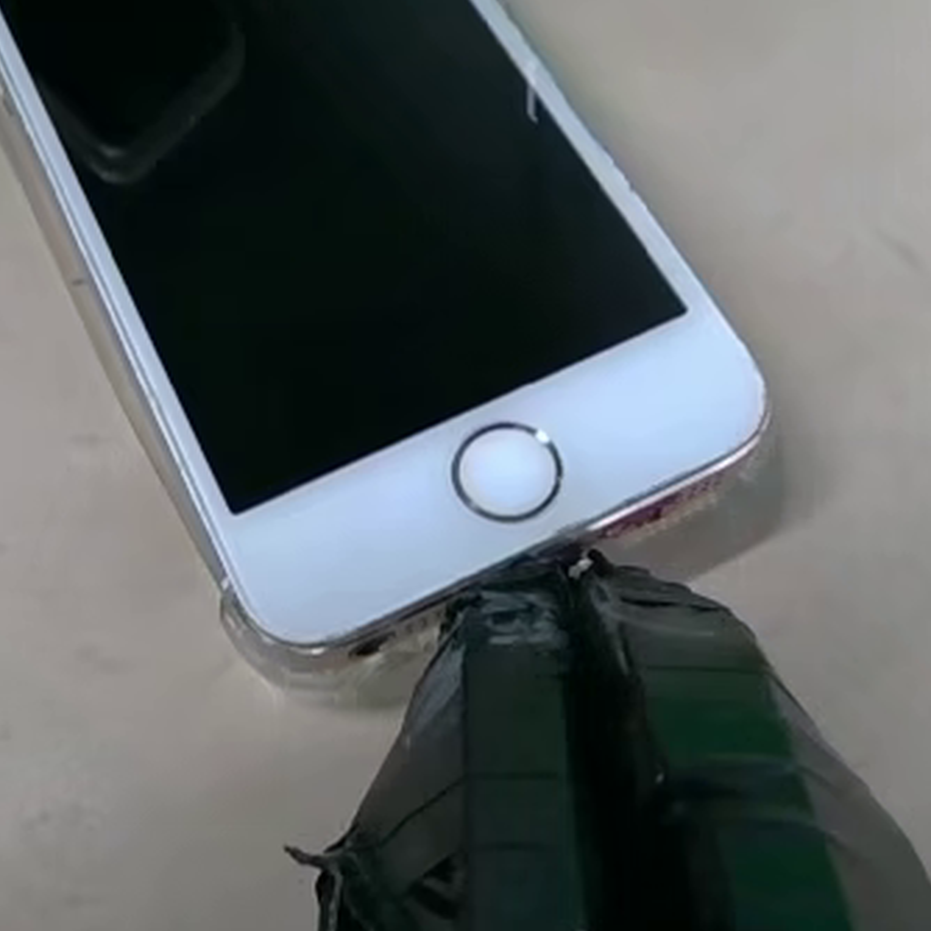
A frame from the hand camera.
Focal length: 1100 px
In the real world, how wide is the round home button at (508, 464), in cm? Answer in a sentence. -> The width across the round home button at (508, 464) works out to 1.1 centimetres.
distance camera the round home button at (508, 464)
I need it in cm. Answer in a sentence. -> The range from the camera to the round home button at (508, 464) is 10.8 centimetres.
